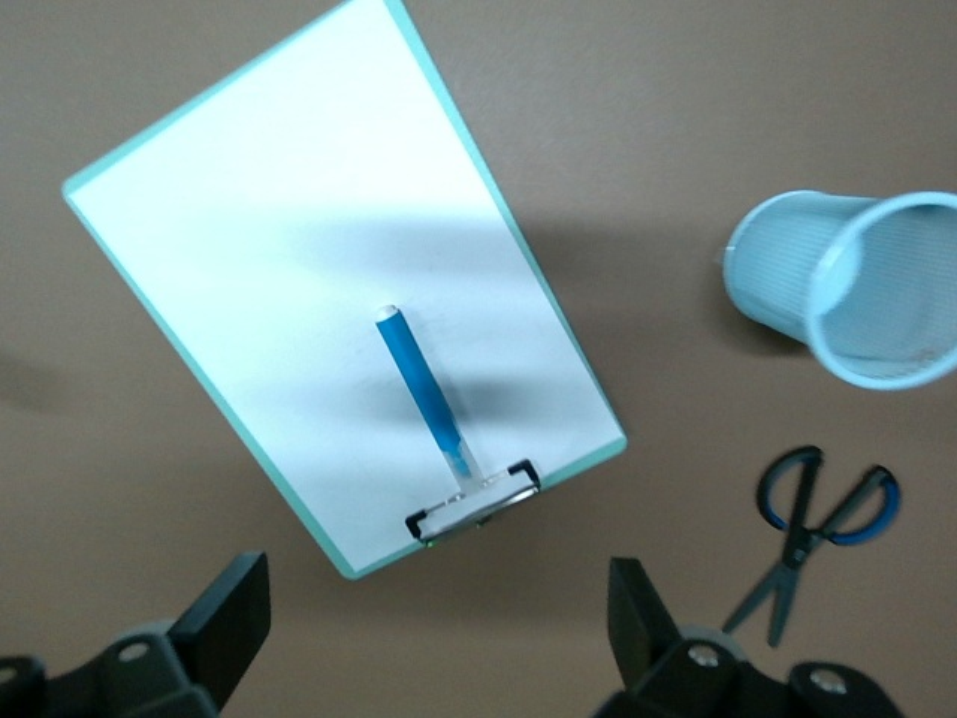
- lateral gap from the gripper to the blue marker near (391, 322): Left: 4.1 cm
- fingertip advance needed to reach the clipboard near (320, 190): 18.8 cm
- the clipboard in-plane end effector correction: Left: 8.1 cm / up: 13.8 cm
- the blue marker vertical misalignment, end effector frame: Up: 6.2 cm
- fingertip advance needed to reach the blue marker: 18.8 cm
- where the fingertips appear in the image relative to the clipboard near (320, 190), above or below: Below
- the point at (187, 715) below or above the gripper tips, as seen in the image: Below
